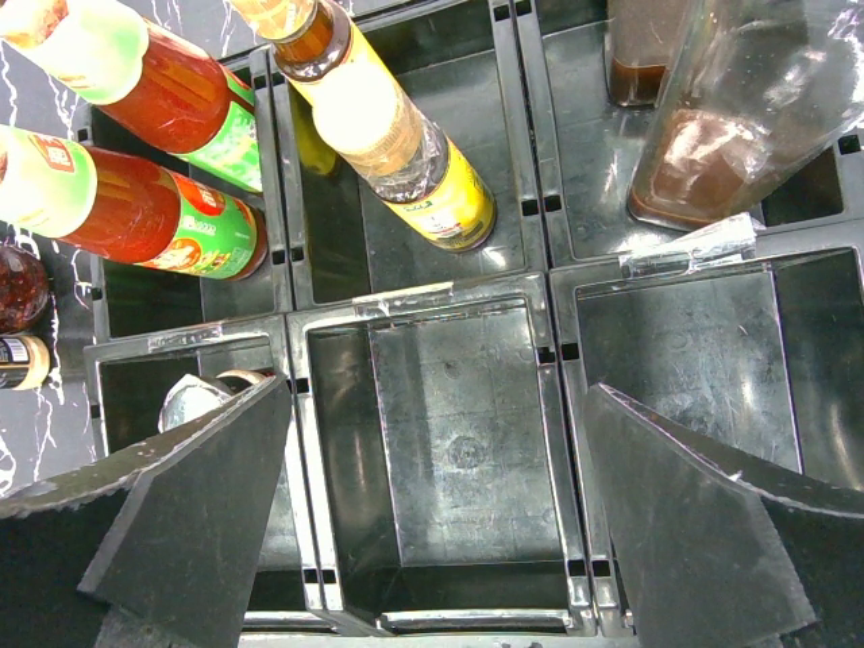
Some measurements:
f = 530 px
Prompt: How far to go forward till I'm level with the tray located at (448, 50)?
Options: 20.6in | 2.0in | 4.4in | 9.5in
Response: 9.5in

